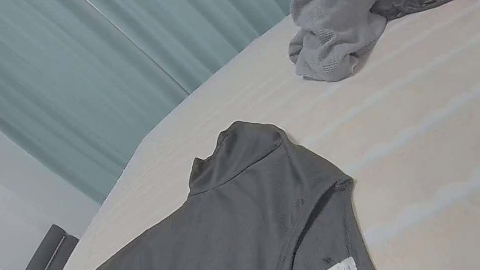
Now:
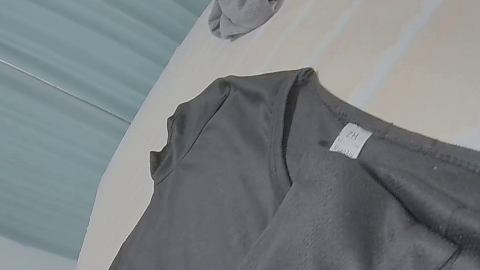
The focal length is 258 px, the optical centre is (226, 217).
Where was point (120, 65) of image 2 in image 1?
[195, 35]
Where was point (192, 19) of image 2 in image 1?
[279, 15]
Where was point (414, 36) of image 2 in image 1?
[445, 204]
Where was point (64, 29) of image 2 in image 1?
out of view
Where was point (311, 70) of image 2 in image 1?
[350, 180]
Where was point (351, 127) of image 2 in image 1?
[351, 262]
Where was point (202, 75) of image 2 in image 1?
[266, 98]
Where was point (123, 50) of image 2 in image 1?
[204, 21]
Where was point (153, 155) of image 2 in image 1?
[197, 163]
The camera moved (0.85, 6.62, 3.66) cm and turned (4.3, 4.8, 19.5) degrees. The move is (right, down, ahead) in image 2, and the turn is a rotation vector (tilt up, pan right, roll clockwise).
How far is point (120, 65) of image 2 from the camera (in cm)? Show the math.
In image 1: (195, 35)
Lens distortion: too large to triangulate
Estimated depth ≈ 135.3 cm
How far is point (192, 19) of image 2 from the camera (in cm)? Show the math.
In image 1: (279, 15)
Lens distortion: too large to triangulate
Estimated depth ≈ 125.6 cm
